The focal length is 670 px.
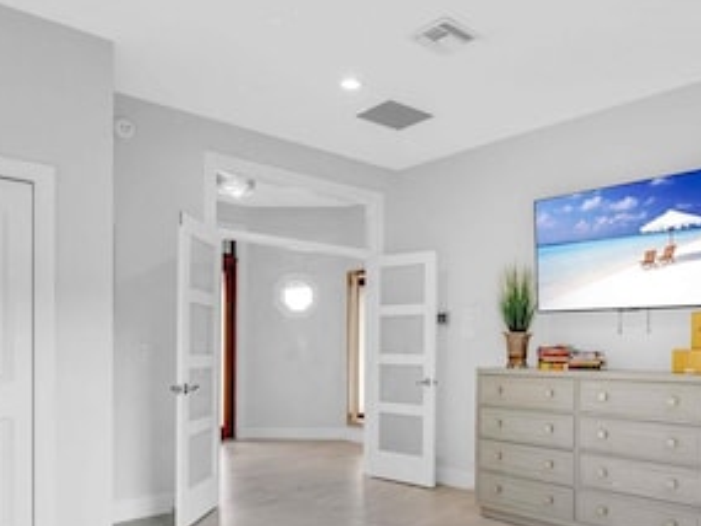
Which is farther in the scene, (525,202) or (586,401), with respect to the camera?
(525,202)

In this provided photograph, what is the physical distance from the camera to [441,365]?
17.4 ft

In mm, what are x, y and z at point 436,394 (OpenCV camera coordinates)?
(711, 1067, 5218)

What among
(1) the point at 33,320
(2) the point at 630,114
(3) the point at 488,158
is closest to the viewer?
(1) the point at 33,320

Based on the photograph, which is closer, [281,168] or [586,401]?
[586,401]

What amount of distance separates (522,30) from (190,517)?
3.28 meters

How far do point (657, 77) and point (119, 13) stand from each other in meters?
2.82

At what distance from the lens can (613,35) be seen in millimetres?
3338

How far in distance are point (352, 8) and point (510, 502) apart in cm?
291

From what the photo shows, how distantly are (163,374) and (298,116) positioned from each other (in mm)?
1940

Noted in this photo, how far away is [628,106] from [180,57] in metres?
2.64

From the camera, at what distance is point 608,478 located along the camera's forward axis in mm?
3451

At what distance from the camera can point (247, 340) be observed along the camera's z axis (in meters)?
8.35

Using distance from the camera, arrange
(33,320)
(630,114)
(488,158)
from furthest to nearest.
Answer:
(488,158) > (630,114) > (33,320)

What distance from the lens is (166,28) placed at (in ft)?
11.9

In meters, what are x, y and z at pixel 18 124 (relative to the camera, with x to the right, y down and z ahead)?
(-1.53, -0.62, 3.52)

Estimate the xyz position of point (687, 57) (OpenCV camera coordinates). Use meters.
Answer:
(1.79, -1.07, 3.50)

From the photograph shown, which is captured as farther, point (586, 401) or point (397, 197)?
point (397, 197)

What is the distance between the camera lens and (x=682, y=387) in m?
3.22

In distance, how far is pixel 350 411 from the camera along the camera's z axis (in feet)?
26.1

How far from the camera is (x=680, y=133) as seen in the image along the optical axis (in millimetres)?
3867

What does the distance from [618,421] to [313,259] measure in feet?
17.2

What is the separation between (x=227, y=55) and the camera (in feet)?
12.7
